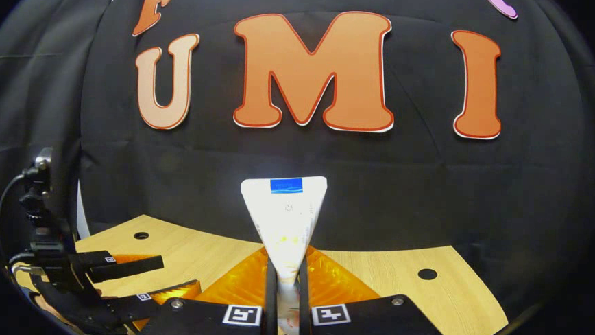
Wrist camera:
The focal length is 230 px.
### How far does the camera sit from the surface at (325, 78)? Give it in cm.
~44 cm

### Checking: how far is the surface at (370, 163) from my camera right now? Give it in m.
~0.47 m

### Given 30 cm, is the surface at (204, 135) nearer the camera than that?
no

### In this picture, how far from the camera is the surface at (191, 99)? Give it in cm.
~56 cm

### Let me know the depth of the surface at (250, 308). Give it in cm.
~7 cm

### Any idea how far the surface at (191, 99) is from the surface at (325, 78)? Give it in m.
~0.39 m

